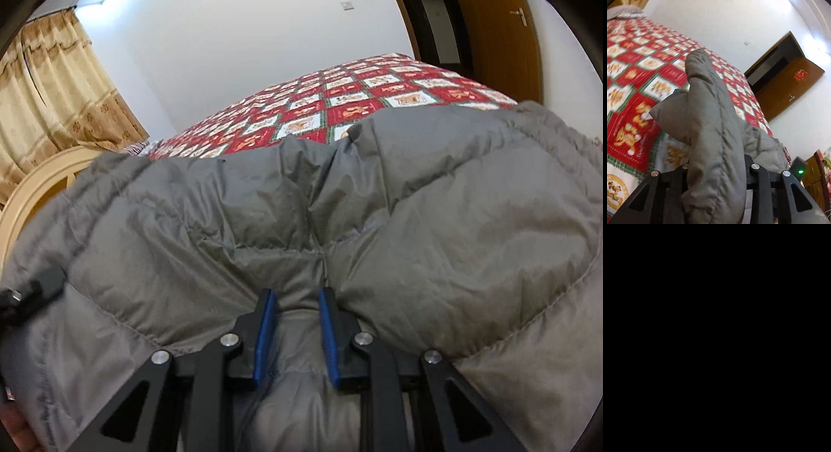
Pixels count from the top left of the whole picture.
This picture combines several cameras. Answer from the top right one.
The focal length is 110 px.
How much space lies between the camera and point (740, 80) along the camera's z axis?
856 millimetres

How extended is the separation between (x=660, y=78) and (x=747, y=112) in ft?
1.307

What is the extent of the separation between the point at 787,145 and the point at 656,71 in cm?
207.2

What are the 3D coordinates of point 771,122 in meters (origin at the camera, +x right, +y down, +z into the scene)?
(1.154, 0.222, 2.109)

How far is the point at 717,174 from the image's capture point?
6.0 centimetres

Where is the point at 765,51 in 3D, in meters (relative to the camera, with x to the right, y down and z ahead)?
(0.951, -1.276, 1.795)

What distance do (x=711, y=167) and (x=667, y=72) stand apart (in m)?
0.309

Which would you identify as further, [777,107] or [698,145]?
[777,107]

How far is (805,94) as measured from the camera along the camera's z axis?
1.622 meters

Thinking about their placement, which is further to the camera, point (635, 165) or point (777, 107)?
point (777, 107)

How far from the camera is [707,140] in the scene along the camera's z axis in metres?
0.073

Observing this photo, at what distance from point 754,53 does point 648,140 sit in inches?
89.41

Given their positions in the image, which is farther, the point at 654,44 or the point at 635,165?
the point at 654,44

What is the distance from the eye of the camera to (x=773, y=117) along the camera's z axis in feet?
6.833

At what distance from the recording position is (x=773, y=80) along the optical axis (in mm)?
2418

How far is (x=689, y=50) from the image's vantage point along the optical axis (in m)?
0.557

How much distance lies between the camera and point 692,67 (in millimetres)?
110

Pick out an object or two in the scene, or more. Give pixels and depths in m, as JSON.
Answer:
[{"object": "brown door", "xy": [787, 90], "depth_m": 1.956}, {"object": "bedspread", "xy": [638, 120], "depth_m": 0.145}, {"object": "red ornament", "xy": [800, 75], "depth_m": 1.730}]
